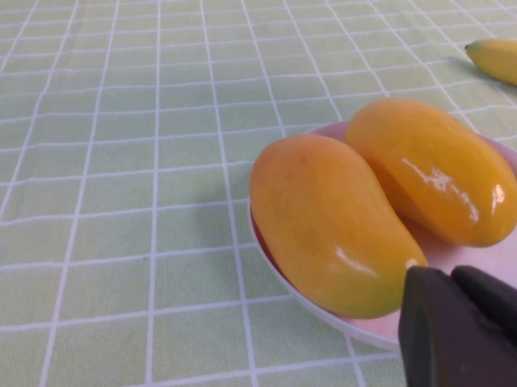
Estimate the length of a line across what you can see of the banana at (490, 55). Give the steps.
True size ≈ 3.3 cm
Opposite edges: (490, 39), (490, 76)
Size in pixels = 76 − 39 = 37 px
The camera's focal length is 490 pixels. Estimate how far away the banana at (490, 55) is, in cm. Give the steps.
Distance = focal length × true size ÷ size in pixels = 490 × 3.3 ÷ 37 = 43.7 cm
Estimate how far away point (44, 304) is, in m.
0.258
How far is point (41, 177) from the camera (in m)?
0.336
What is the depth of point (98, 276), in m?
0.271
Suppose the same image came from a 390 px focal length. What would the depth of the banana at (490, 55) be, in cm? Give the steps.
Distance = focal length × true size ÷ size in pixels = 390 × 3.3 ÷ 37 = 34.8 cm
